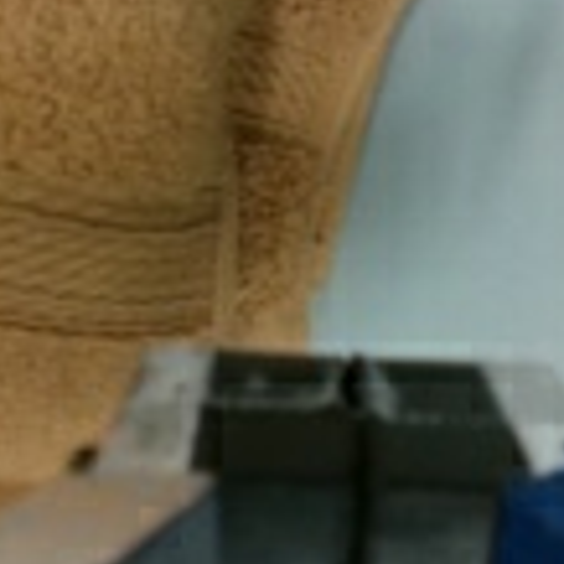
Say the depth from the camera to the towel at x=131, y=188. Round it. 14cm.
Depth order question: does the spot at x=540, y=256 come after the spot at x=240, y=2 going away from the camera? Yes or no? Yes.
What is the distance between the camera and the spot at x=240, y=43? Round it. 17cm.
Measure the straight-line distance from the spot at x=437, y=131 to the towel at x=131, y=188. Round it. 9cm.
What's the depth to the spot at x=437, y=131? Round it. 20cm.
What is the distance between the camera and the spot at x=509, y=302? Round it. 22cm.
